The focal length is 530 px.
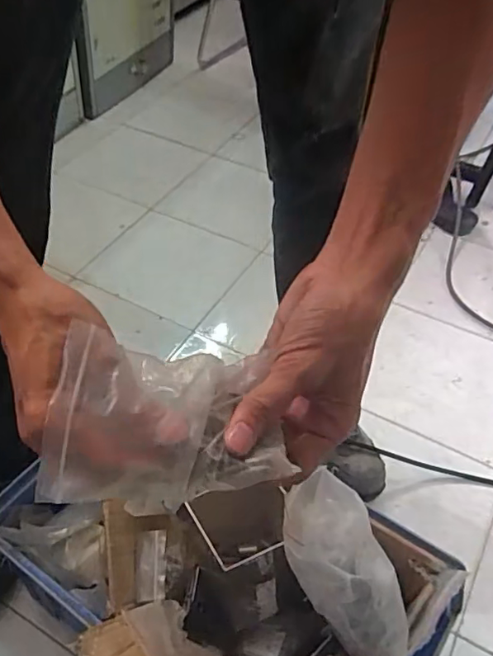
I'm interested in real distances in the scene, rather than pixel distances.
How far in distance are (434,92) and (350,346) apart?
132mm

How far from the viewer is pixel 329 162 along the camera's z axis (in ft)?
2.156

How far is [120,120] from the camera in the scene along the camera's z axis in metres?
1.757

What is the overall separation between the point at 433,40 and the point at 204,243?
1.001 m

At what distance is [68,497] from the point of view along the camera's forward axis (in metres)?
0.272

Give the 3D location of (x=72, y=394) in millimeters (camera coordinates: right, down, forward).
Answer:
(-90, 35, 265)

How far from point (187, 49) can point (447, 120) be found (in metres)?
1.862

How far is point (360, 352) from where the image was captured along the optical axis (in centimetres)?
31.2

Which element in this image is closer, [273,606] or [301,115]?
[273,606]

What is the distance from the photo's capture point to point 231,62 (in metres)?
1.933

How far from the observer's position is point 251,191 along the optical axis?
62.72 inches

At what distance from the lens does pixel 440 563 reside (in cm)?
57.6

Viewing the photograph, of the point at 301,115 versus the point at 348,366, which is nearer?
the point at 348,366

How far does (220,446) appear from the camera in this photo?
0.284 m

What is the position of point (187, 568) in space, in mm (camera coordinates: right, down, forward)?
(-72, 301, 620)

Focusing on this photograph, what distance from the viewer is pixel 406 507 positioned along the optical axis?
2.880 feet

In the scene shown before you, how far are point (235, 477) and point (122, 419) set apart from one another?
6.8 cm

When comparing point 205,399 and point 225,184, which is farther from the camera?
point 225,184

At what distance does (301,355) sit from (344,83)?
420 mm

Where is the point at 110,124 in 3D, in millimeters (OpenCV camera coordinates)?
(-430, -608, 1735)

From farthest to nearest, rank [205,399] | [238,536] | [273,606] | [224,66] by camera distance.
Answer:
[224,66] > [238,536] > [273,606] > [205,399]

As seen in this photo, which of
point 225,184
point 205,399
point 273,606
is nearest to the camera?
point 205,399

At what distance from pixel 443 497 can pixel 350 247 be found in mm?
715
